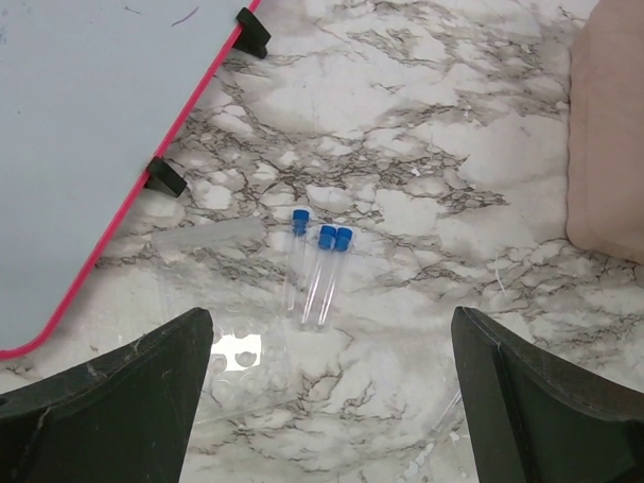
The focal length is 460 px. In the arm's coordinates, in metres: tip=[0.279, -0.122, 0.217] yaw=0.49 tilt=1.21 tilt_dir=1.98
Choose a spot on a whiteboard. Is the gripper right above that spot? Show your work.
Whiteboard: at (50, 84)
Spot straight below the gripper: (283, 373)
Gap right in the image: about -0.156 m
Gap up in the image: about 0.160 m
Image right, in the arm's axes = (cos(yaw), sin(yaw)) = (cos(0.49), sin(0.49)) = (0.882, 0.471)
Image up, in the arm's axes = (-sin(yaw), cos(yaw)) = (-0.471, 0.882)
Move = gap right * image right + gap up * image up = -0.156 * (0.882, 0.471) + 0.160 * (-0.471, 0.882) = (-0.213, 0.068) m
New position = tip + move = (0.279, -0.122) + (-0.213, 0.068) = (0.066, -0.054) m
Length of the move = sqrt((-0.213)^2 + 0.068^2) = 0.224 m
Lined up (within 0.02 m)? 0.224 >= 0.02, so no
